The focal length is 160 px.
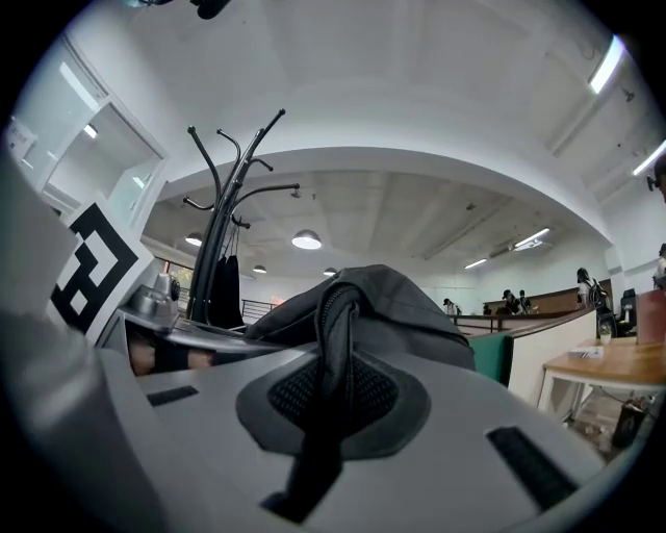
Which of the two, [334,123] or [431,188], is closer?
[334,123]

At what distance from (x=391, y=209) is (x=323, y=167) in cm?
273.1

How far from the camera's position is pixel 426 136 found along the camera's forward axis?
0.919 metres

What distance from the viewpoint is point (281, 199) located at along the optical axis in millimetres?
2959

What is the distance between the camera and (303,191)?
2.754 meters

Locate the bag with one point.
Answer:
(391,303)

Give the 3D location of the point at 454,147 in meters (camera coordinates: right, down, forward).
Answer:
(0.886, -0.907, 0.880)

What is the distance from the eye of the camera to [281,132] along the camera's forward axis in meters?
1.029

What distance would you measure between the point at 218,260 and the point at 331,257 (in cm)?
511.2

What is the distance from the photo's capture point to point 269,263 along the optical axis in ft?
17.866

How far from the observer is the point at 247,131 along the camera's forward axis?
3.727 ft

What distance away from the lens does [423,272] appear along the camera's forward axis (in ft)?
17.605

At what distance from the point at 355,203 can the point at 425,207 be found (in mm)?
1577

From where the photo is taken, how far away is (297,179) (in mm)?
2507

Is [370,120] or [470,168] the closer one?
[470,168]

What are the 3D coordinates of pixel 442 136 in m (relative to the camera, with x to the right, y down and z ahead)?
(0.839, -1.037, 0.924)

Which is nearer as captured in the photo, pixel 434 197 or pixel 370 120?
pixel 370 120

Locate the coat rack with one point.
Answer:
[225, 234]

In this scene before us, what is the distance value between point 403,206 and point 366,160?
2643 millimetres
